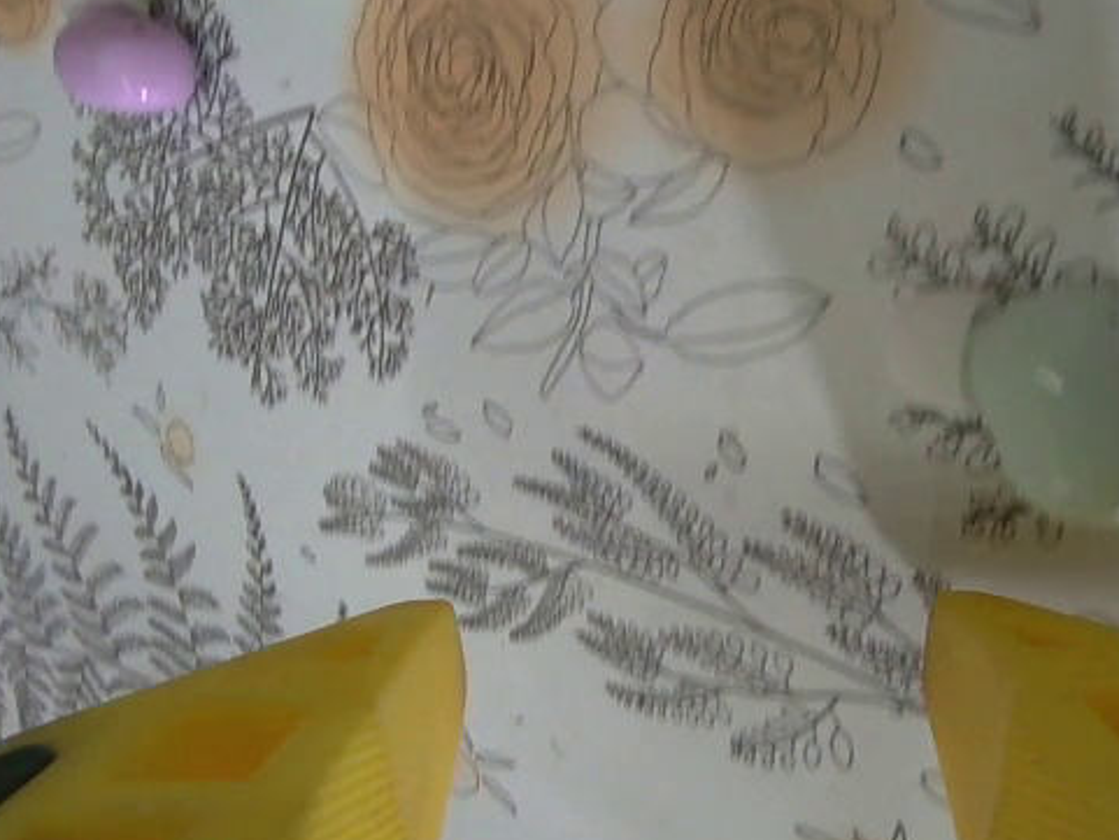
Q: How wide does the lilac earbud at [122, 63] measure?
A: The width of the lilac earbud at [122, 63] is 2.1 centimetres.
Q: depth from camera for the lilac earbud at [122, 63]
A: From where the picture was taken, the lilac earbud at [122, 63] is about 13.2 centimetres away.
